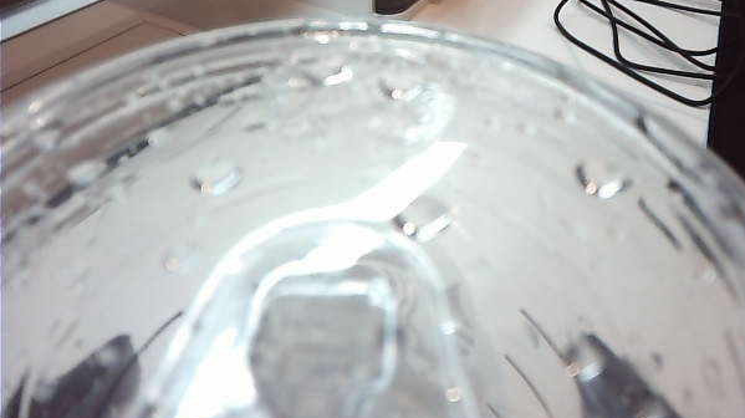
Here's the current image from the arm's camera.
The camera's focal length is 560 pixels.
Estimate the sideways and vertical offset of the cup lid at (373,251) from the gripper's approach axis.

0.5 cm to the left / 6.2 cm down

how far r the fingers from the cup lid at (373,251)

11.4 cm

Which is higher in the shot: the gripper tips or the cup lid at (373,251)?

the cup lid at (373,251)

